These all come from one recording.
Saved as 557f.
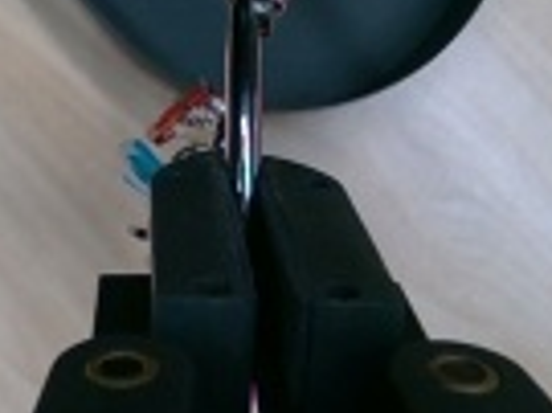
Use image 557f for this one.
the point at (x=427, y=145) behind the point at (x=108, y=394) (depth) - 26 centimeters.
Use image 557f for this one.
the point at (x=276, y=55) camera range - 32 centimeters.
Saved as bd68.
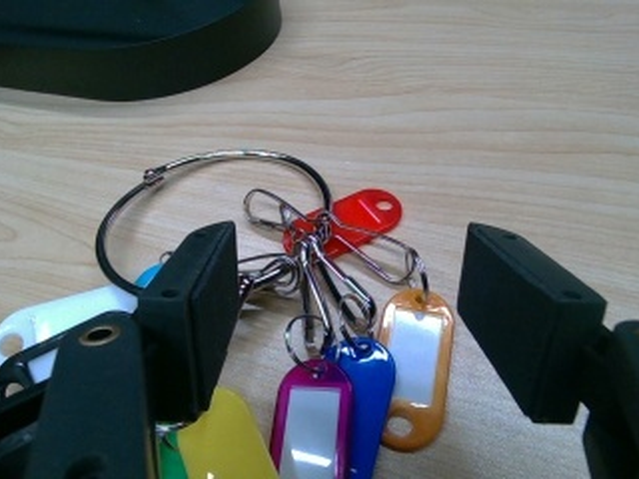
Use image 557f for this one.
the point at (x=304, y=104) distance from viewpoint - 32 centimeters.
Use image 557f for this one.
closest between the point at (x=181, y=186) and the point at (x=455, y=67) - The point at (x=181, y=186).
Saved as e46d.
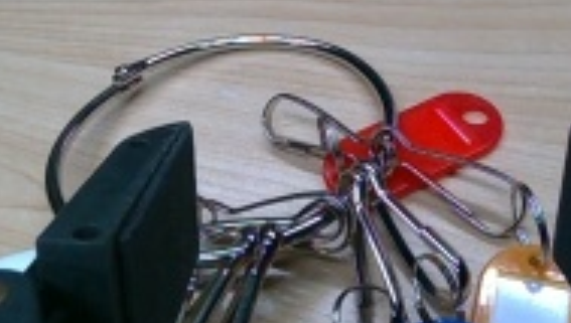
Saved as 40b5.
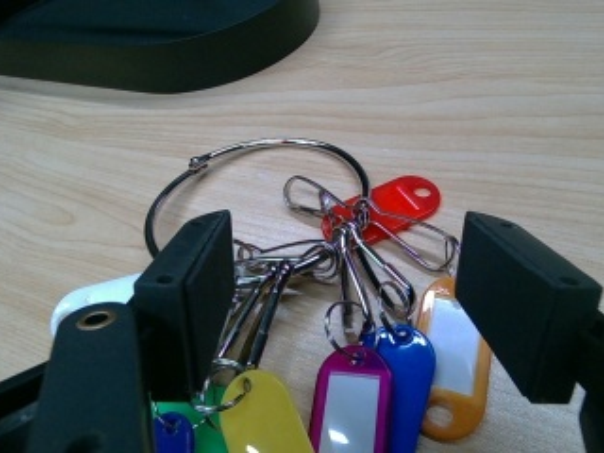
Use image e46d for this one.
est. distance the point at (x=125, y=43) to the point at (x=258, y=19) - 4 centimeters.
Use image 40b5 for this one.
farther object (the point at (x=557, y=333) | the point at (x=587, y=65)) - The point at (x=587, y=65).
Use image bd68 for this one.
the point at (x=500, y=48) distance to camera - 24 centimeters.
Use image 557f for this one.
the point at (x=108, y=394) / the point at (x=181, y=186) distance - 4 centimeters.
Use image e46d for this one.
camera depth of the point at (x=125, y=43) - 21 centimeters.
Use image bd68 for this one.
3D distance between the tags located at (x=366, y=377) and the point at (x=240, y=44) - 19 centimeters.
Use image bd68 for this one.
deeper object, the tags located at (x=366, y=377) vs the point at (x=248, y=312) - The point at (x=248, y=312).
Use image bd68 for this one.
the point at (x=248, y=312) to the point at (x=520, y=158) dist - 13 centimeters.
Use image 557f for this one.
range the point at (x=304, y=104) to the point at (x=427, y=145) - 5 centimeters.
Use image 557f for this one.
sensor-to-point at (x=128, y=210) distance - 31 centimeters.
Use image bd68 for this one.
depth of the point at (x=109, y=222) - 16 centimeters.
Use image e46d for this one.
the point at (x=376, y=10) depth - 20 centimeters.
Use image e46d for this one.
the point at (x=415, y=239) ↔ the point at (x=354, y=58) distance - 6 centimeters.
